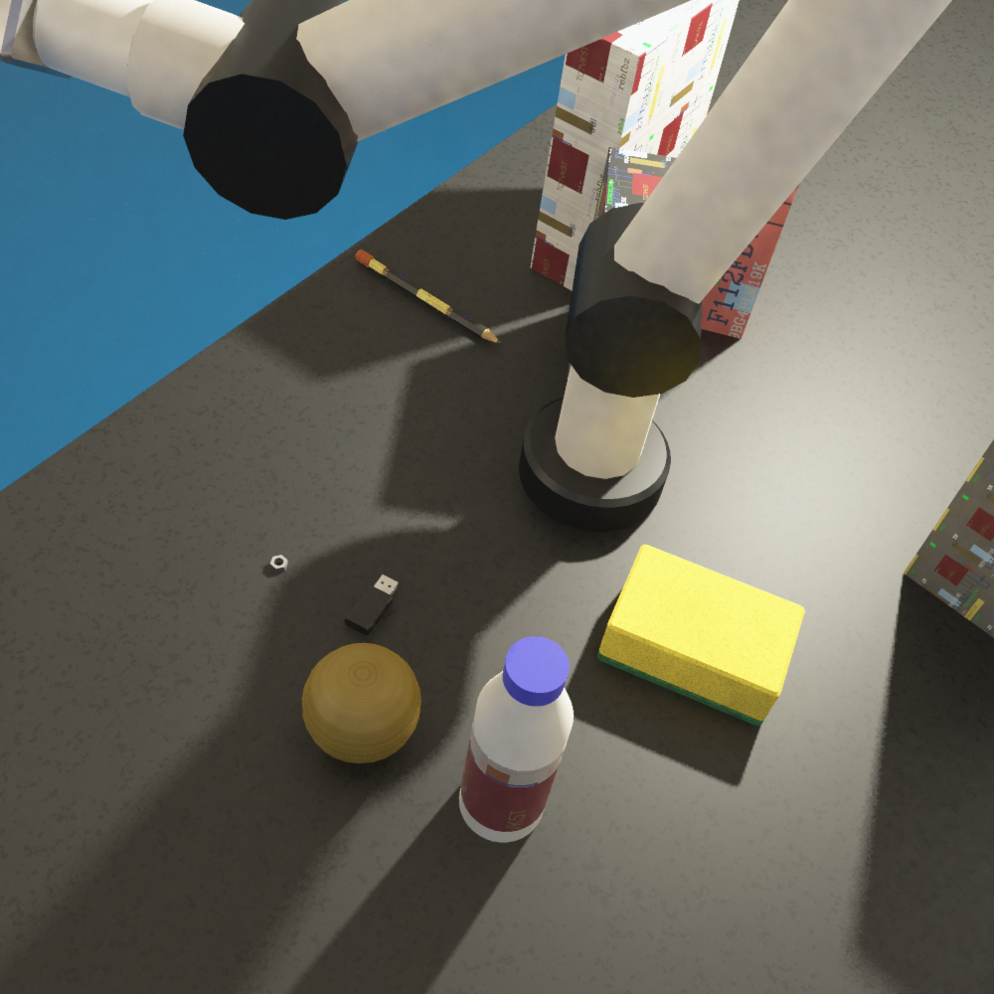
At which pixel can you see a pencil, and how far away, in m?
(425, 296), 0.893 m

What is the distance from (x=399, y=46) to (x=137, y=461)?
0.374 m

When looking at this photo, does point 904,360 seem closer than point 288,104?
No

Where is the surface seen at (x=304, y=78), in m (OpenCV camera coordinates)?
(-0.088, -0.191, 0.517)

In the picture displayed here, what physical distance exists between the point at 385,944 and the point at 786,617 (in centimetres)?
30.5

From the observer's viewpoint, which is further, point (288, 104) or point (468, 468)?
point (468, 468)

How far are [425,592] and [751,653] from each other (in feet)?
0.680

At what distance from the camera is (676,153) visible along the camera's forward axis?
919mm

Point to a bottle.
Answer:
(517,742)

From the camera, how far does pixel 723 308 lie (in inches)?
35.21

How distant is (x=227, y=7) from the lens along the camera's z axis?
2.399m

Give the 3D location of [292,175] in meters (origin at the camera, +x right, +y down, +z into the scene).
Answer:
(-0.098, -0.154, 0.545)

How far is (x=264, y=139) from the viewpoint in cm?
53.1

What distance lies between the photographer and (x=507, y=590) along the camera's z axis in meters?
0.738

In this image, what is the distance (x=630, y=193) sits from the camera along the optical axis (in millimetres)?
764

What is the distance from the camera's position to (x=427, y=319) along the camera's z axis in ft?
2.917

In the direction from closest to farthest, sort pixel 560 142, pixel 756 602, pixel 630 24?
pixel 630 24 < pixel 756 602 < pixel 560 142

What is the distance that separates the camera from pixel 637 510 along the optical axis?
764mm

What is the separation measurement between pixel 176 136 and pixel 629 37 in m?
1.538
